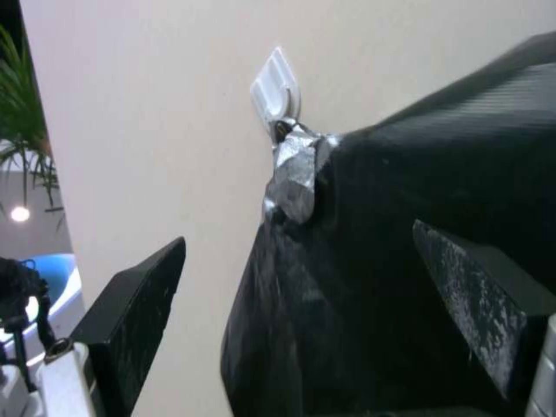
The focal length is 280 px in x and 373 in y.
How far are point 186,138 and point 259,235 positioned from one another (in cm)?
16.2

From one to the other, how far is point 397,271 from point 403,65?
100 mm

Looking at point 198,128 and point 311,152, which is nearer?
point 311,152

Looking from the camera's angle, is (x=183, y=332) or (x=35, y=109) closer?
(x=183, y=332)

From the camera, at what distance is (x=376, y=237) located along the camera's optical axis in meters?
0.156

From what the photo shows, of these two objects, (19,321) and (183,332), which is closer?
(183,332)

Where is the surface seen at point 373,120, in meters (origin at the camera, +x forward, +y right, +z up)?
(0.192, 0.065, 0.046)

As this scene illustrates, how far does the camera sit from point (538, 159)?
0.111 m

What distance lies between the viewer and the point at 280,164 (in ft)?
0.685

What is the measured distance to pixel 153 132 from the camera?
387mm

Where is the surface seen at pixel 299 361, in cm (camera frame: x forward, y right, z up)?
(19.4, 1.4, -7.9)

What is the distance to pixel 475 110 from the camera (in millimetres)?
126

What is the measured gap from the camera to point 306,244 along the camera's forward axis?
0.196 meters

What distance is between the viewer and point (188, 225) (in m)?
0.333

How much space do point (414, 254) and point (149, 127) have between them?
1.208ft

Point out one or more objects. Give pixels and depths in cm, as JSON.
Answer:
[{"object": "pack", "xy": [405, 191], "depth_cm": 14.3}, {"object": "hook", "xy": [275, 87], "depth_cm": 23.9}]

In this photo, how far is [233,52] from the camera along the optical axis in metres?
0.276

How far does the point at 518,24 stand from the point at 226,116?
0.227 m
